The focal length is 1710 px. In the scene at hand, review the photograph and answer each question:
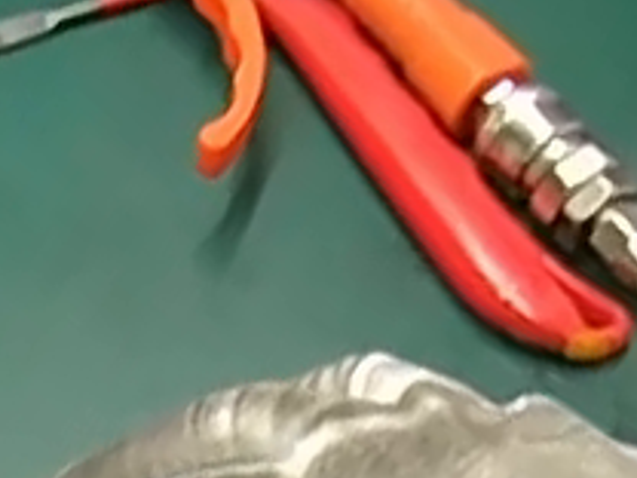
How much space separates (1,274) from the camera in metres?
0.379

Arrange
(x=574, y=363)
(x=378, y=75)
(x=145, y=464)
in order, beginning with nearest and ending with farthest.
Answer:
(x=145, y=464) → (x=574, y=363) → (x=378, y=75)

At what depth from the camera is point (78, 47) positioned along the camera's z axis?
416mm

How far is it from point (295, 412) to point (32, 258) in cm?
10.9

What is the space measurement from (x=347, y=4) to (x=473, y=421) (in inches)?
5.99

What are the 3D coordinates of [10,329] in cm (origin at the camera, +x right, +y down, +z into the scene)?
(-6.7, 2.0, 37.0)

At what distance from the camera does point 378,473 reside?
275 mm

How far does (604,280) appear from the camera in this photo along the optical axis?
0.370 metres

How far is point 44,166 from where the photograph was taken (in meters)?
0.397

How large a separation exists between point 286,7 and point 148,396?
0.106 metres

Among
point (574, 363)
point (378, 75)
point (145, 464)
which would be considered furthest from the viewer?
point (378, 75)

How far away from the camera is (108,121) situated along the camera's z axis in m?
0.403

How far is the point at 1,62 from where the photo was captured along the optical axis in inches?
16.25

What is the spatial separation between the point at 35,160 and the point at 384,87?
8.3 centimetres

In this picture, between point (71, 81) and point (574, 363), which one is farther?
point (71, 81)

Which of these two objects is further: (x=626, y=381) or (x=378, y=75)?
(x=378, y=75)

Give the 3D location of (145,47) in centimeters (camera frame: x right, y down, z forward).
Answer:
(-4.2, -4.7, 41.6)

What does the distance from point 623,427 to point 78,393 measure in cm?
11.3

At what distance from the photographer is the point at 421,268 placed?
0.378 m

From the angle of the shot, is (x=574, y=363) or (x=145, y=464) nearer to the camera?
(x=145, y=464)

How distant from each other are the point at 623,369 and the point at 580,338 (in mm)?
12

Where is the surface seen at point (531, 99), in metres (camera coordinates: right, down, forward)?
(0.047, -0.031, 0.382)

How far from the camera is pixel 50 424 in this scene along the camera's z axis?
13.95 inches
